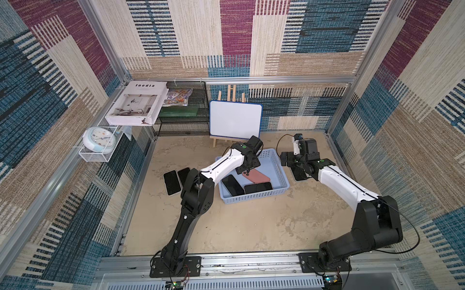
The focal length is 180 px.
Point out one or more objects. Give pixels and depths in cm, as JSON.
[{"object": "dark reddish phone", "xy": [298, 176], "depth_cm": 101.2}, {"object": "white round clock", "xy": [101, 140], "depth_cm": 67.7}, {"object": "clear acrylic shelf", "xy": [98, 157], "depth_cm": 67.3}, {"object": "white book box", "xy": [140, 102], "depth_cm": 76.7}, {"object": "colourful snack packet", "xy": [177, 97], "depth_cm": 86.5}, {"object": "wooden easel", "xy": [233, 88], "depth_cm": 98.7}]
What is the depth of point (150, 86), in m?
0.847
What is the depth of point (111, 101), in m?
0.831
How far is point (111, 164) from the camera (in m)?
0.842
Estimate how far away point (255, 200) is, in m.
0.916
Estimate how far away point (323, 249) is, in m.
0.678
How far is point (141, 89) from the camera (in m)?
0.835
